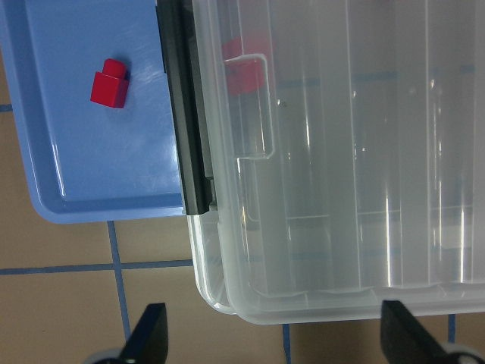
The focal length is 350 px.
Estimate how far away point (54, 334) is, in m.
0.54
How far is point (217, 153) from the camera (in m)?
0.29
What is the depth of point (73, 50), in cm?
45.4
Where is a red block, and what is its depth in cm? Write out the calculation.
Position in the image: (110, 85)
Edges: (106, 106), (116, 60)
Size in the image = √((116 − 106)² + (106 − 60)²) = 47 px
Actual size ≈ 5.9 cm
Distance from the camera = focal length × actual size ÷ size in the image = 350 × 5.9 ÷ 47 = 43.9 cm
